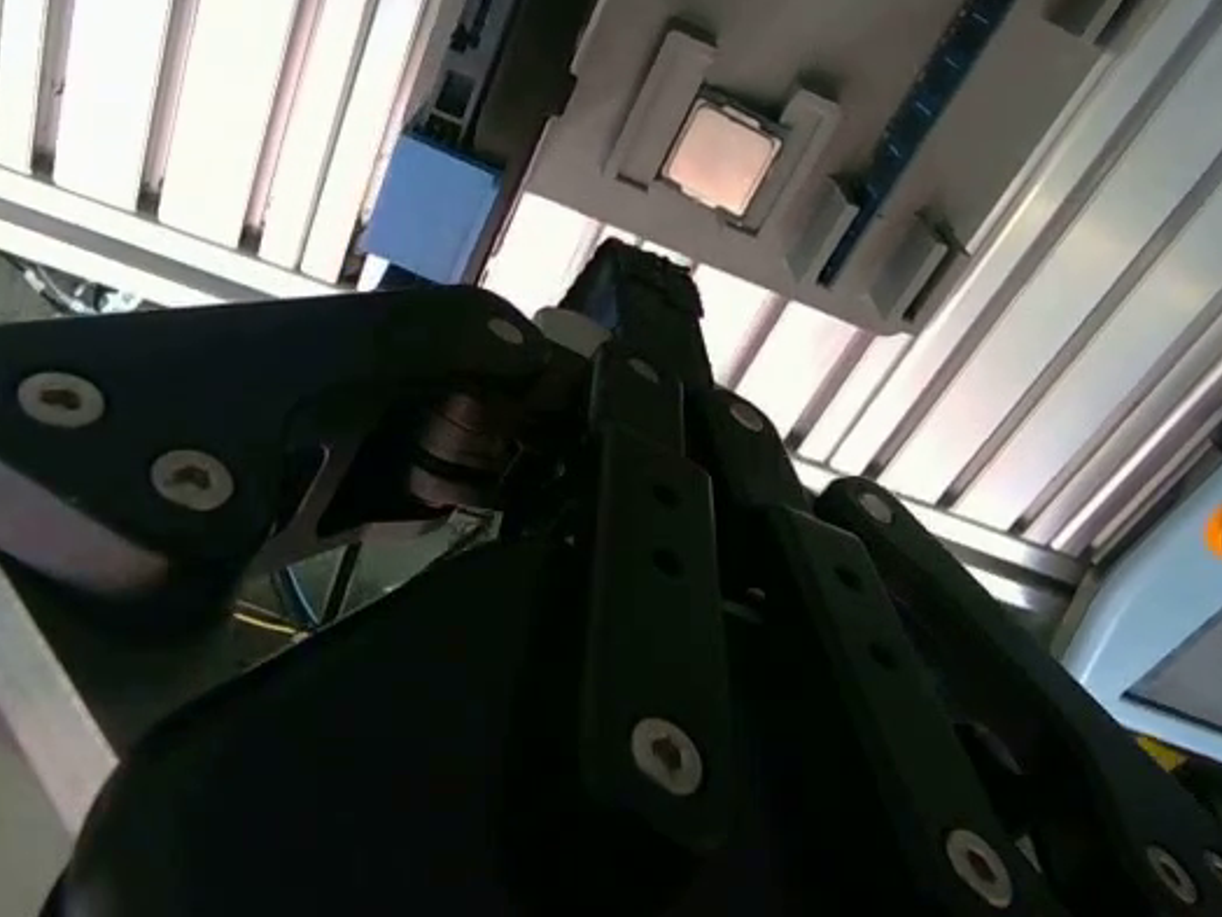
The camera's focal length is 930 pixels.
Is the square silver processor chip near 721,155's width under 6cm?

Yes

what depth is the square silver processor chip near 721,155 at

12.5in

